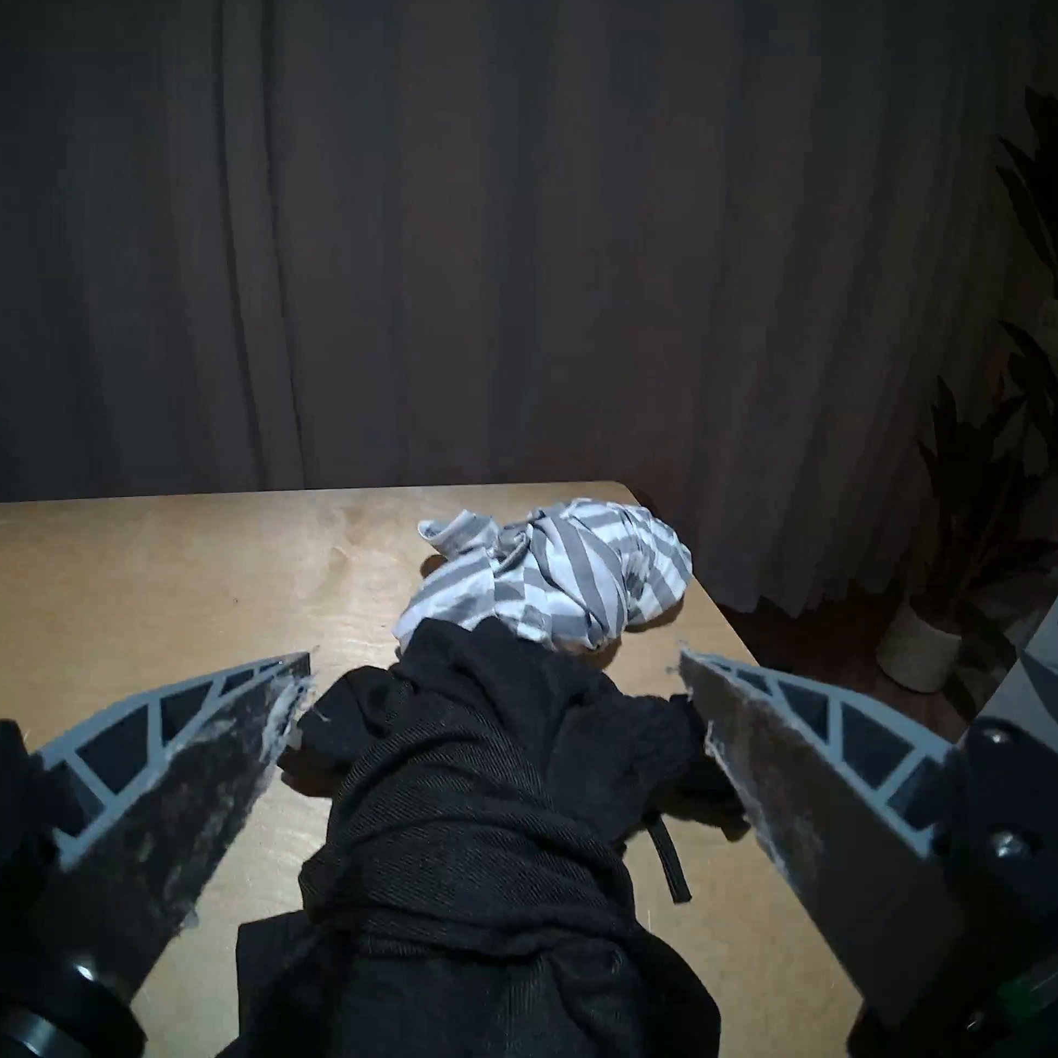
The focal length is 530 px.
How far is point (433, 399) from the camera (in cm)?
109.0
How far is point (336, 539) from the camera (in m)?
0.518
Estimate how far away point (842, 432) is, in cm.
130.9
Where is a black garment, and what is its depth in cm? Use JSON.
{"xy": [465, 921], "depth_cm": 15.5}
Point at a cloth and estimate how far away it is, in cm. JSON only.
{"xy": [581, 572], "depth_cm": 37.7}
